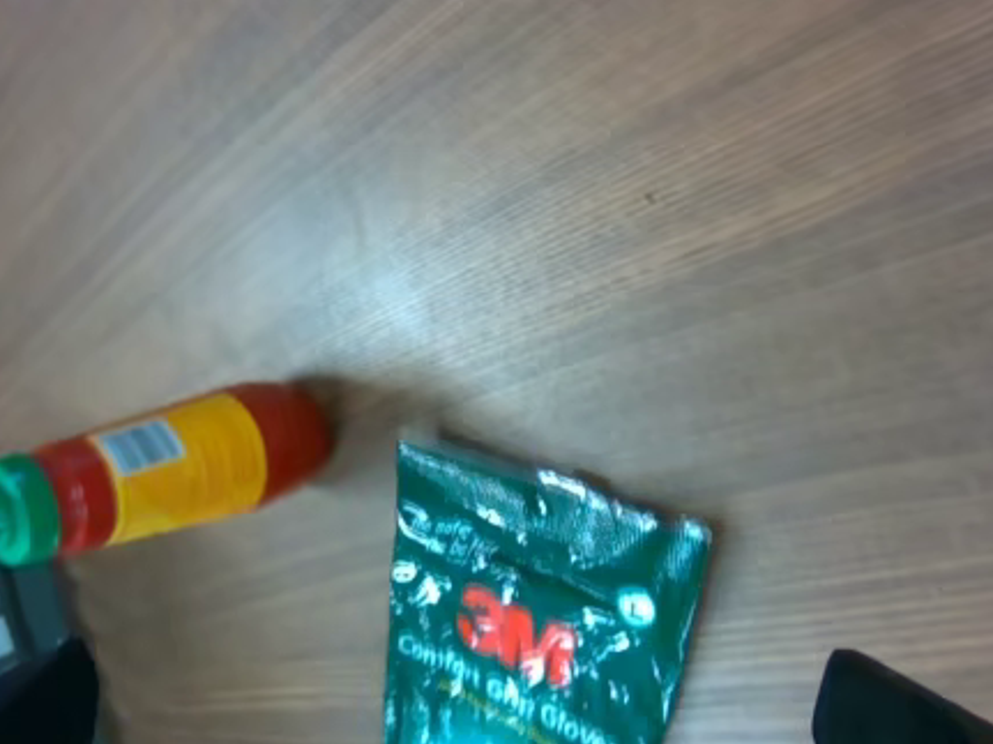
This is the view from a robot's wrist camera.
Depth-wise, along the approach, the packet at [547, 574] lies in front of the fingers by eighteen centimetres.
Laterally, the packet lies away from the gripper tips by four centimetres to the right.
